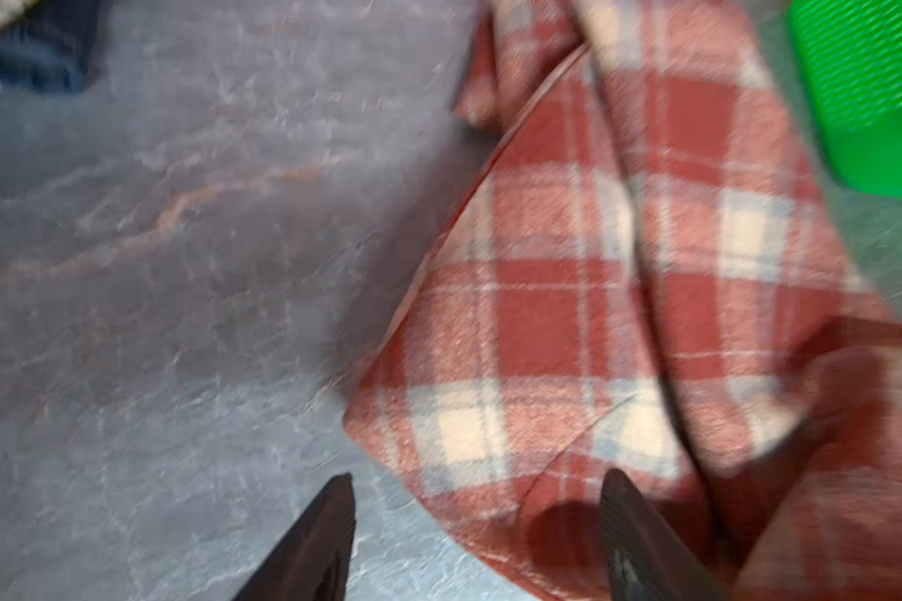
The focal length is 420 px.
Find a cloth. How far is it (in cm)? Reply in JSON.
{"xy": [713, 321], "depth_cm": 22.1}
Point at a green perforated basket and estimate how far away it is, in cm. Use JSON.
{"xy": [879, 12], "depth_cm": 32.1}
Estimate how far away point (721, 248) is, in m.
0.225
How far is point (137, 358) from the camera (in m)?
0.181
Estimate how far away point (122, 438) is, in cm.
17.2
